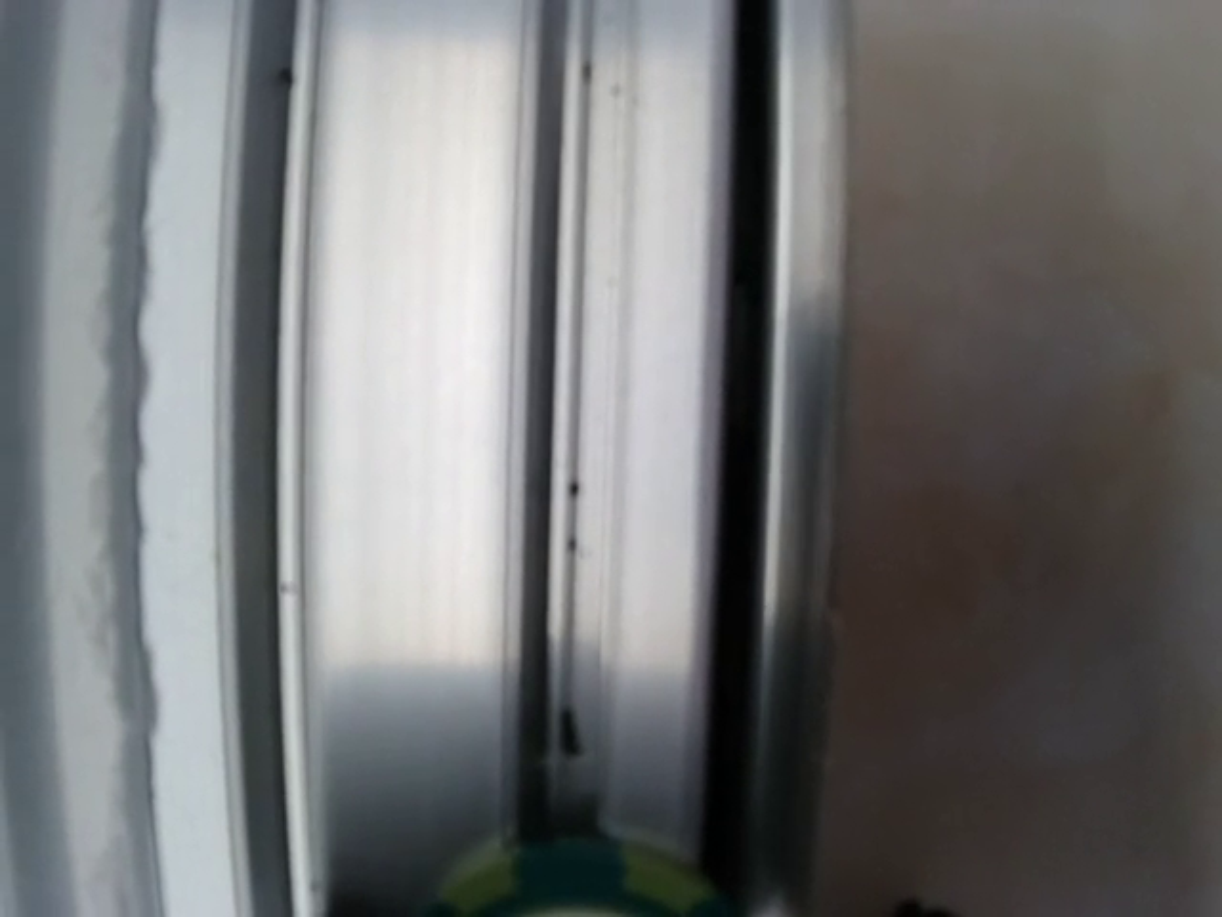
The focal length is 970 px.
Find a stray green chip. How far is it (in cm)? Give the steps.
Pixel: (575, 881)
Edges: (449, 875), (703, 875)
Size in pixels = 703 − 449 = 254 px
True size ≈ 2.4 cm
Distance from the camera = focal length × true size ÷ size in pixels = 970 × 2.4 ÷ 254 = 9.2 cm
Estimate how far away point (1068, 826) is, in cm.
9.0
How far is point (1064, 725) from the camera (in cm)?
8.9
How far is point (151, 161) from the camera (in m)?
0.09
